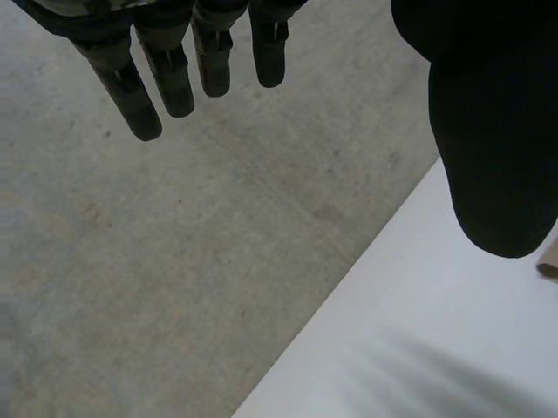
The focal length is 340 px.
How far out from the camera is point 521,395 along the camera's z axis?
219 mm

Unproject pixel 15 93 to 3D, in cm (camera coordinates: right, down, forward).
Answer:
(-44.7, -20.0, 57.3)

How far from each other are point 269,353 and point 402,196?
39.5 cm

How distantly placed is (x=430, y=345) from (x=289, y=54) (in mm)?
574

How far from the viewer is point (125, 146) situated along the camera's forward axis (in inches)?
23.55

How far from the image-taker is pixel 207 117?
630 millimetres

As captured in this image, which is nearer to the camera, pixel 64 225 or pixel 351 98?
pixel 64 225

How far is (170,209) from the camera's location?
60.2 cm

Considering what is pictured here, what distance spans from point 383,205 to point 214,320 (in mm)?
386

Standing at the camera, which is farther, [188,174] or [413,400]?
[188,174]

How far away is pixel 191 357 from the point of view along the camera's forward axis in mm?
584

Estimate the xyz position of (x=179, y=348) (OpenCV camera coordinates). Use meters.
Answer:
(-0.172, 0.234, 0.582)

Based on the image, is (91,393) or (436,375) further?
(91,393)

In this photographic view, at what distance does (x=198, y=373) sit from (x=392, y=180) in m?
0.511

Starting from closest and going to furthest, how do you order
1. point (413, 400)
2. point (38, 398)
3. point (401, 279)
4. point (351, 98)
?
1. point (413, 400)
2. point (401, 279)
3. point (38, 398)
4. point (351, 98)

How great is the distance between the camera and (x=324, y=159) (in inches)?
26.15

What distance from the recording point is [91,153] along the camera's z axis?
23.10 inches

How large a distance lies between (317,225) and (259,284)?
0.155 m

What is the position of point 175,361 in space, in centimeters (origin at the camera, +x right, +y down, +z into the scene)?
(-17.7, 25.6, 57.9)

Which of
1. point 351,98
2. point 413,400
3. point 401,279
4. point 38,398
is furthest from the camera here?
point 351,98

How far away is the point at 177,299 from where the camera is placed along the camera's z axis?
59.0cm

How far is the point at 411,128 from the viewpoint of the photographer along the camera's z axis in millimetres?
706

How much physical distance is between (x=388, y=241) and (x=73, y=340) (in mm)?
551
